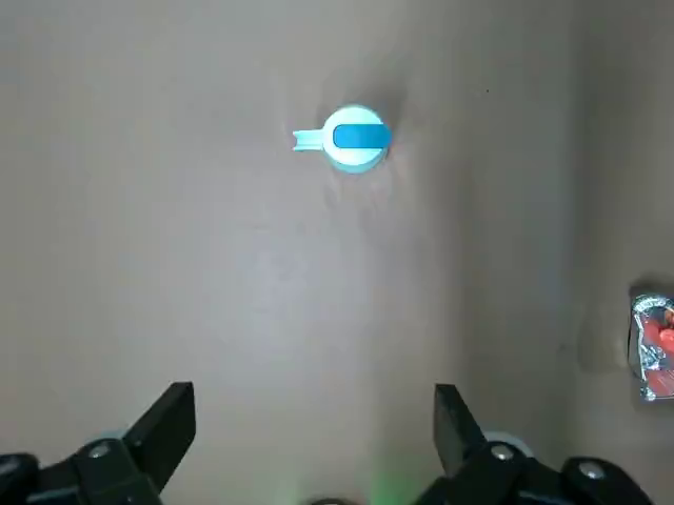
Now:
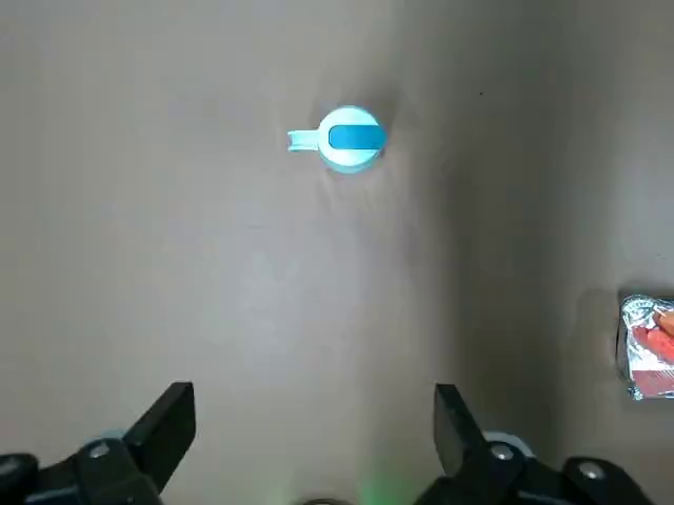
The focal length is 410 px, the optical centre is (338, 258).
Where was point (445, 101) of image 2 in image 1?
[451, 99]
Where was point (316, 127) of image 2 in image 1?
[320, 127]
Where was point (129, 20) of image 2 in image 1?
[134, 23]
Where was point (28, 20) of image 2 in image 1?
[36, 25]
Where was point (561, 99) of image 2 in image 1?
[569, 95]
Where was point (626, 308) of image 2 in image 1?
[637, 307]
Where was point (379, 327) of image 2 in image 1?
[386, 327]
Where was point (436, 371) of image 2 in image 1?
[442, 372]
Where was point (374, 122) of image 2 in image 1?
[379, 121]
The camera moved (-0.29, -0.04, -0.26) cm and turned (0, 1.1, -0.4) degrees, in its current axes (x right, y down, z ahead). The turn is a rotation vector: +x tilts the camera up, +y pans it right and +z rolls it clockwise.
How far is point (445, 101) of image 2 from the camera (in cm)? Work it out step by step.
Match in image 1: (451, 99)
Lens distortion: small
Without the rotation = (451, 99) rotated by (0, -1.1, 0.4) degrees = (444, 101)
Disparity in x = 444 - 445 = -1 px, too small to triangulate
Depth by eye ≈ 55.5 cm
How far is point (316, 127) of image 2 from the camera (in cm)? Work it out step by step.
Match in image 1: (320, 127)
Lens distortion: small
Without the rotation = (320, 127) rotated by (0, -1.1, 0.4) degrees = (313, 127)
Disparity in x = 313 - 316 = -3 px, too small to triangulate
Depth by eye ≈ 56.6 cm
